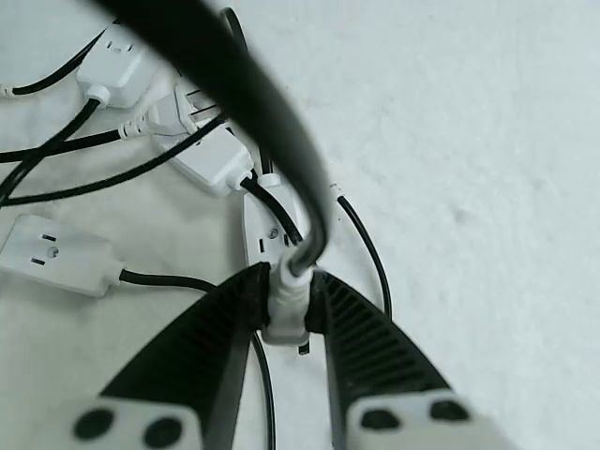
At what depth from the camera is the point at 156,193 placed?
23.1cm

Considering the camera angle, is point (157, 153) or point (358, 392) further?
point (157, 153)

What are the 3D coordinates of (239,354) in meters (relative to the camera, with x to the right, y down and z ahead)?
(-0.014, 0.033, 0.105)

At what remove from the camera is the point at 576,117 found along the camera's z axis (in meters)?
0.235

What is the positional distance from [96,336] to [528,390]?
0.204m

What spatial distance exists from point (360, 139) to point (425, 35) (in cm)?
8.0

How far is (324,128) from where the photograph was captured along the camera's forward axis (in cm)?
23.9

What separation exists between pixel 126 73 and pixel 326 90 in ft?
0.363

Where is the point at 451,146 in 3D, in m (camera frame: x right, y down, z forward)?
(0.085, -0.039, 0.233)

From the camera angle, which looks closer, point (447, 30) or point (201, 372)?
point (201, 372)

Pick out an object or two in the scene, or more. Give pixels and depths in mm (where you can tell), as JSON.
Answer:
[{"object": "thick black cord", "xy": [235, 84]}, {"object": "loose plug", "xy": [211, 155], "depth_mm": 210}, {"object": "white socket", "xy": [263, 230], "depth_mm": 201}]

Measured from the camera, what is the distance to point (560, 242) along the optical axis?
0.214 m

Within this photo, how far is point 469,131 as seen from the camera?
0.235m

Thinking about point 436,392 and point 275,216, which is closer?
point 436,392

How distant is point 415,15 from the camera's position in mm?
261

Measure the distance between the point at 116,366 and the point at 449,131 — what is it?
0.687 ft

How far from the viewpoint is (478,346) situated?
0.658 feet

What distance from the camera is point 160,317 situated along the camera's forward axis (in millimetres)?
210
